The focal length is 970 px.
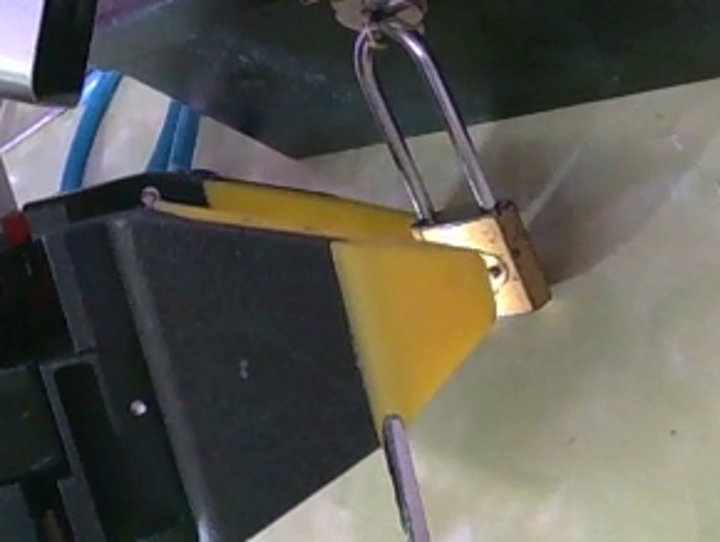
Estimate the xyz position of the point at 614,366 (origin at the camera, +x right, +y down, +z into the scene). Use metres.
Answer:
(0.056, 0.021, 0.207)

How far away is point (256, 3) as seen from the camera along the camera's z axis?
9.12 inches

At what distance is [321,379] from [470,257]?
4.0cm

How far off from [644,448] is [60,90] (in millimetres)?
131

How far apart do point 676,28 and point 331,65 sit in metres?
0.093

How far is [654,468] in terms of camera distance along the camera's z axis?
0.191 metres

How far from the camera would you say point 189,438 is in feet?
0.515

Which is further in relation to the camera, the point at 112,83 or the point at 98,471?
the point at 112,83

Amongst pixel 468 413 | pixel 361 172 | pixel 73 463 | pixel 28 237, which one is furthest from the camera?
pixel 361 172

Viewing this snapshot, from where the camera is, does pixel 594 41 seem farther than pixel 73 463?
Yes

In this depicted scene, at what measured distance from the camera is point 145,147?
0.440 meters

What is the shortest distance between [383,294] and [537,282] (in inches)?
2.72

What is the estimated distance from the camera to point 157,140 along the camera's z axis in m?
0.433

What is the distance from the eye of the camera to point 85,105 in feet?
1.667

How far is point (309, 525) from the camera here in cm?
26.8

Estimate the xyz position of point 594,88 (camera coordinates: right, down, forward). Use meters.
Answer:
(0.056, -0.044, 0.230)

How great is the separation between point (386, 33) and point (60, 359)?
3.96 inches

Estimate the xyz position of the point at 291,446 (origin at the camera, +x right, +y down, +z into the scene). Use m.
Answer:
(-0.011, 0.029, 0.163)

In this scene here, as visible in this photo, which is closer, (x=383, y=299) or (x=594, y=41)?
(x=383, y=299)

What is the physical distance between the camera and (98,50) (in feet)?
0.924

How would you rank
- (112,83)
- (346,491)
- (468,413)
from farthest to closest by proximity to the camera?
1. (112,83)
2. (346,491)
3. (468,413)

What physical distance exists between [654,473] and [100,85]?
14.86 inches

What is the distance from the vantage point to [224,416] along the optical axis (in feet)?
0.519
